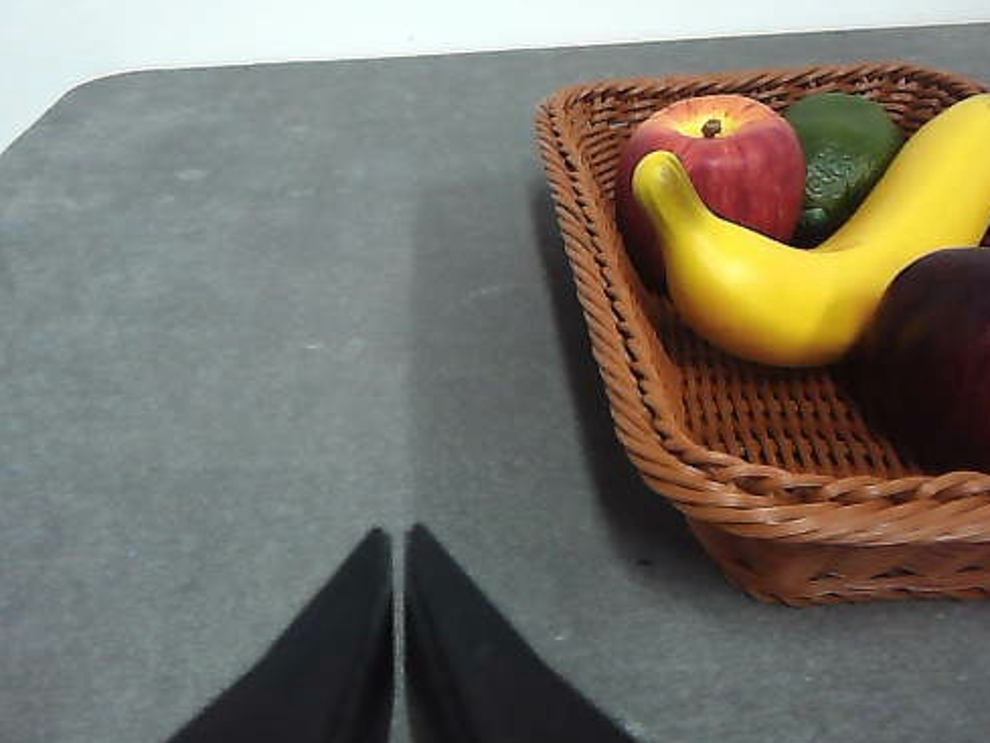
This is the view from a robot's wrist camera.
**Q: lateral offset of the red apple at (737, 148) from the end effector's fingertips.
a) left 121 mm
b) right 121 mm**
b

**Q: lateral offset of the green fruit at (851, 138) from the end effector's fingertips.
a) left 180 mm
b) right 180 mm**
b

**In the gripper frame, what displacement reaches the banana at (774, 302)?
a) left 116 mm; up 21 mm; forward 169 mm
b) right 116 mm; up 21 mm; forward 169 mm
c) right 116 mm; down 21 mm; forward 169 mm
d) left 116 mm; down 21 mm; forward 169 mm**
c

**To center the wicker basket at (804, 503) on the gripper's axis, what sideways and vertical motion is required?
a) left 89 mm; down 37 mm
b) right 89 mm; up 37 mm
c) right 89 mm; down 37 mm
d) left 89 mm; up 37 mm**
c

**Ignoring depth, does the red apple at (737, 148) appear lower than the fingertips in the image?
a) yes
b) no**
b

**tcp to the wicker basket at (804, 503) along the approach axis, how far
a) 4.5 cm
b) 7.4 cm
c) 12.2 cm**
b

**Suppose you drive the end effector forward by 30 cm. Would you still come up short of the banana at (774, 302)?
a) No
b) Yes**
a

